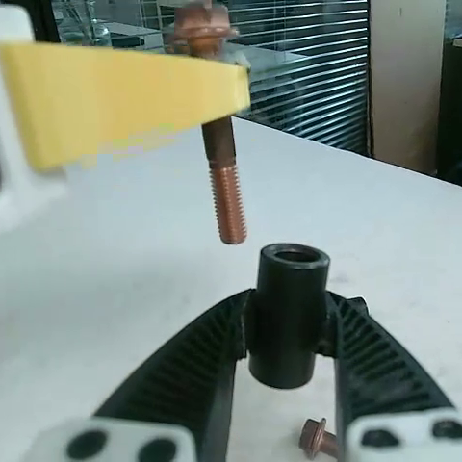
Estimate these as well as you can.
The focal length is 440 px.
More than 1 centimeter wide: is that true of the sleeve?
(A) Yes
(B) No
(A) Yes
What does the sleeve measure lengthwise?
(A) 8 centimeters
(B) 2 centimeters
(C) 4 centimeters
(C) 4 centimeters
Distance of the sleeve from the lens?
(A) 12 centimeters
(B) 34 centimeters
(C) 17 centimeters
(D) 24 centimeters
(A) 12 centimeters
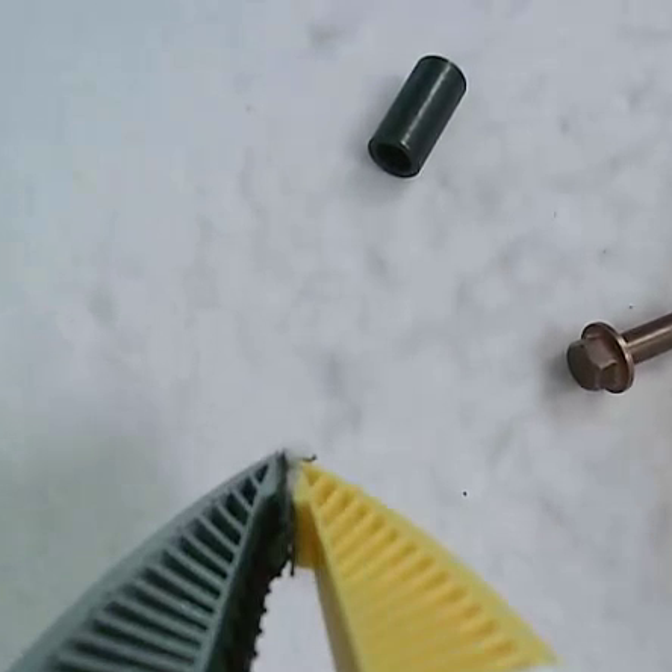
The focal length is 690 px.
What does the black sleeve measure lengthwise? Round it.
3 centimeters
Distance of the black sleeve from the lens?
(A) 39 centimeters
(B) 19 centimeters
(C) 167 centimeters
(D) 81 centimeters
(B) 19 centimeters
